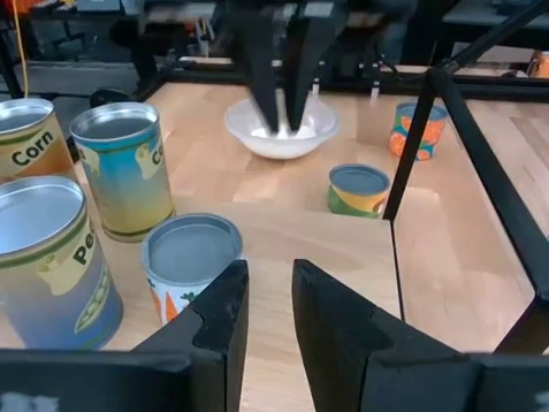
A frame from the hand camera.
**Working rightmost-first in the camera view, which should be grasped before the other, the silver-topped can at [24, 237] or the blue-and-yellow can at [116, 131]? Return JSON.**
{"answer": "the blue-and-yellow can"}

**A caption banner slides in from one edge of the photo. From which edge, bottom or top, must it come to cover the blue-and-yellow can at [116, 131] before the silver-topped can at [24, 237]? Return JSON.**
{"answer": "top"}

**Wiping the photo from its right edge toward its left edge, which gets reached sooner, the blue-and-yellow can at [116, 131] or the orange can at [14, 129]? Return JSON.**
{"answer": "the blue-and-yellow can"}

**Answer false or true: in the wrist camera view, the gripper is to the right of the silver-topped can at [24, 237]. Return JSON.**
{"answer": "true"}

